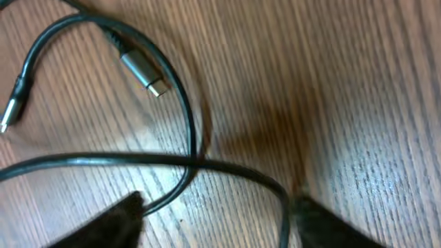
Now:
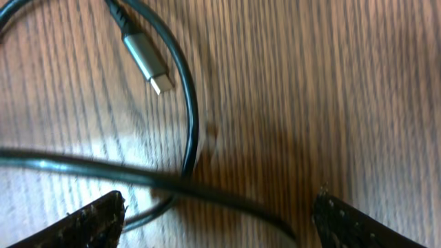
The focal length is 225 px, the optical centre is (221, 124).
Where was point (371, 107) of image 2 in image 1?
[340, 72]
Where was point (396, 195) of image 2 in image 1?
[375, 145]
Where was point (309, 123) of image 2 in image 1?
[287, 96]
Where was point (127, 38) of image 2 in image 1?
[124, 56]
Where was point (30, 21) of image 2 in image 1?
[50, 56]
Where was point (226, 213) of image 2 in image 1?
[232, 182]
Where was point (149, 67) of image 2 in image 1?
[146, 76]
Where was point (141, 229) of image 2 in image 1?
[169, 205]
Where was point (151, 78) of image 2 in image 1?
[149, 85]
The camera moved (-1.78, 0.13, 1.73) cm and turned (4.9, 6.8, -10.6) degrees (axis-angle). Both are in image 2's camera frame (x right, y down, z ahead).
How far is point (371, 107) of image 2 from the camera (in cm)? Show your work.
Match in image 1: (340, 72)
Lens distortion: small
With the camera's turn undone = (340, 72) rotated by (-4.9, -6.8, 10.6) degrees = (312, 113)
Shift in x = 312 - 371 = -59 px
Pixels from centre = 312 - 221 = 91 px
Depth = (focal length * move right - pixels from centre * move ahead) / shift = (225 * (-1.78) - 91 * 1.73) / (-59) = (-400.5 - 157.43) / (-59) = -557.93 / (-59) = 9.5 cm
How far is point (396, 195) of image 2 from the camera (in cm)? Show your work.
Match in image 1: (375, 145)
Lens distortion: small
With the camera's turn undone = (375, 145) rotated by (-4.9, -6.8, 10.6) degrees = (333, 187)
Shift in x = 333 - 396 = -63 px
Pixels from centre = 333 - 221 = 112 px
Depth = (focal length * move right - pixels from centre * move ahead) / shift = (225 * (-1.78) - 112 * 1.73) / (-63) = (-400.5 - 193.76) / (-63) = -594.26 / (-63) = 9.4 cm
